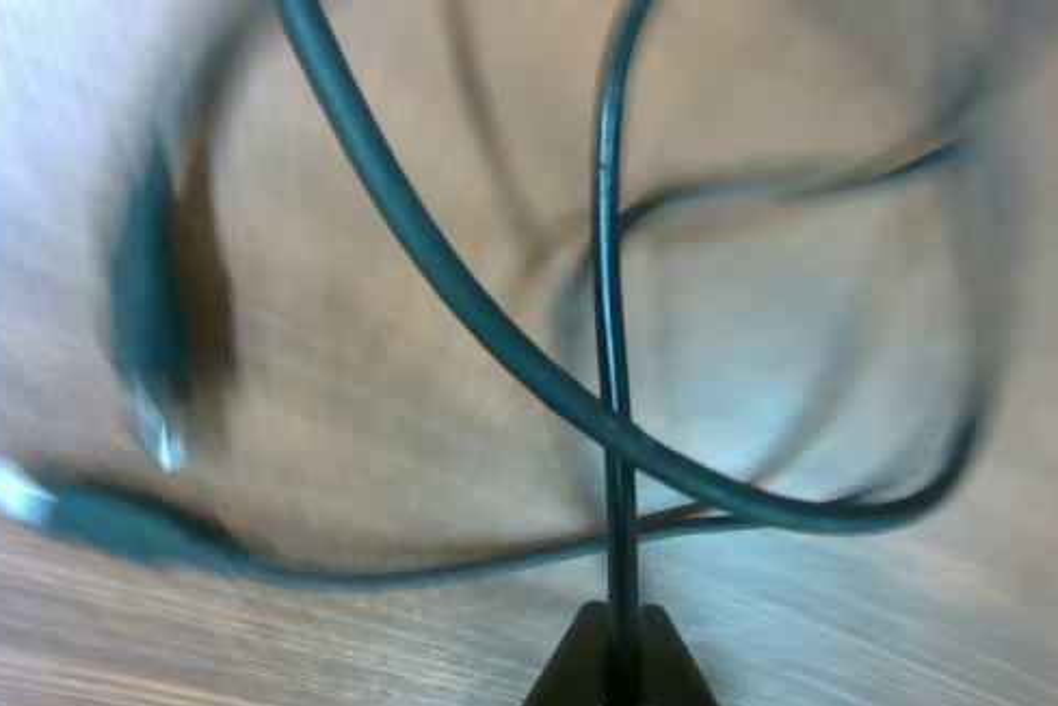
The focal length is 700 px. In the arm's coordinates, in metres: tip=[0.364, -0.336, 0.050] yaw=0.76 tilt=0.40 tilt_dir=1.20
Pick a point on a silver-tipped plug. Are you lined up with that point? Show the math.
Silver-tipped plug: at (3, 484)
Where the gripper would land: (522, 471)
Error right in the image ≈ -0.089 m
Error up in the image ≈ 0.009 m
Image right, in the arm's axes = (cos(yaw), sin(yaw)) = (cos(0.76), sin(0.76)) = (0.725, 0.689)
Image up, in the arm's axes = (-sin(yaw), cos(yaw)) = (-0.689, 0.725)
Move = error right × image right + error up × image up = -0.089 × (0.725, 0.689) + 0.009 × (-0.689, 0.725) = (-0.071, -0.055) m
Goal = tip + move = (0.364, -0.336) + (-0.071, -0.055) = (0.293, -0.391) m
Length of the move = √((-0.071)² + (-0.055)²) = 0.090 m
Lined up (within 0.02 m)? 0.090 ≥ 0.02, so no
